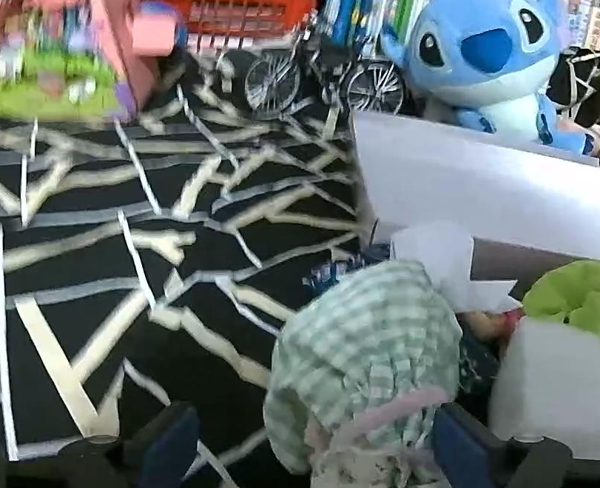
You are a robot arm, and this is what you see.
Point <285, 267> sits 29.3 centimeters from the camera.
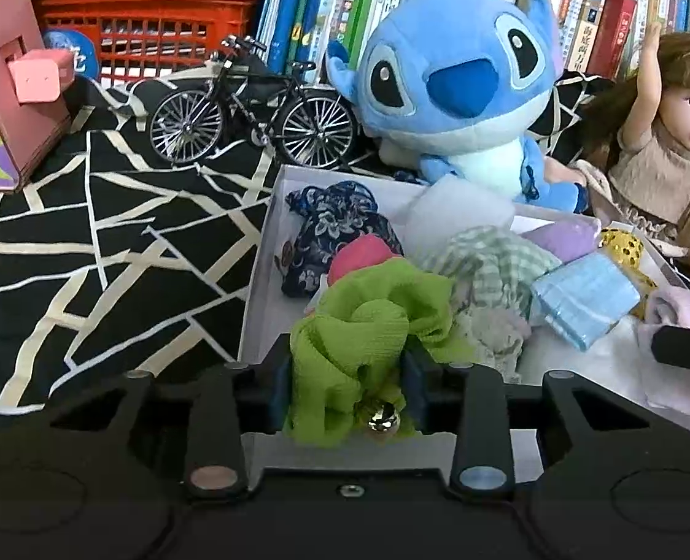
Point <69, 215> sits 25.8 centimeters from the camera.
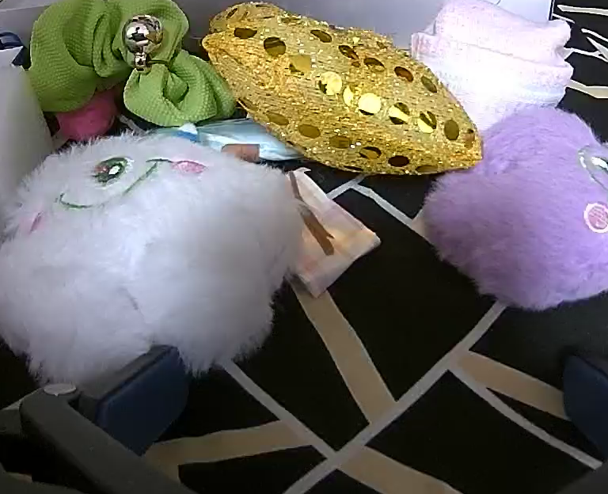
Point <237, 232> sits 14.8 centimeters from the camera.
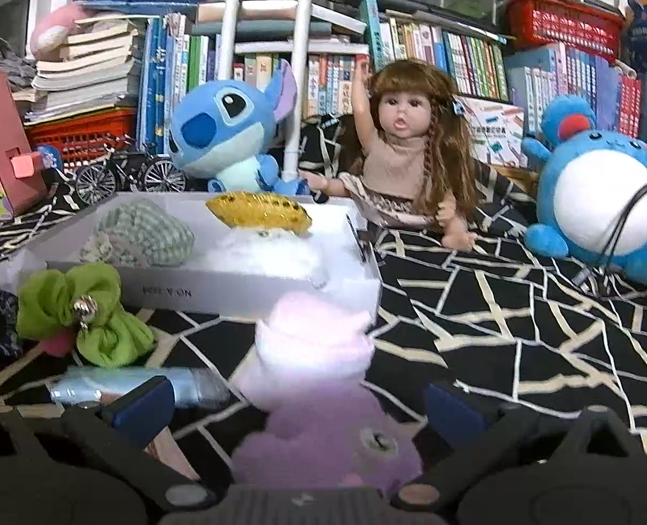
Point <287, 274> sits 27.1 centimeters from the camera.
